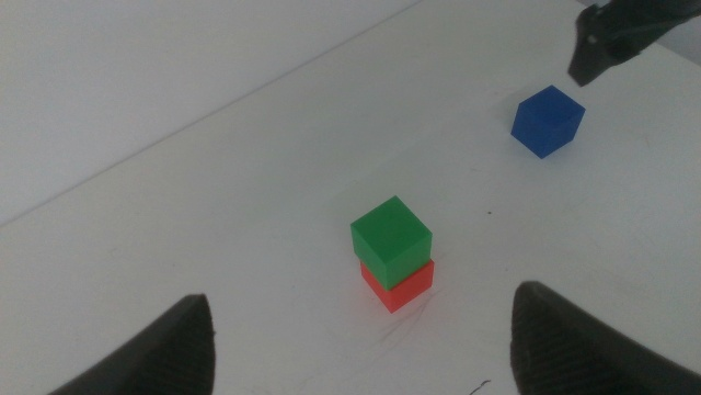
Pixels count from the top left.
- hmm, the green cube... left of my hand or right?
= right
- How far should I advance the hand so its fingertips are level with the green cube? Answer in cm. Leave out the unit.
= 26.7
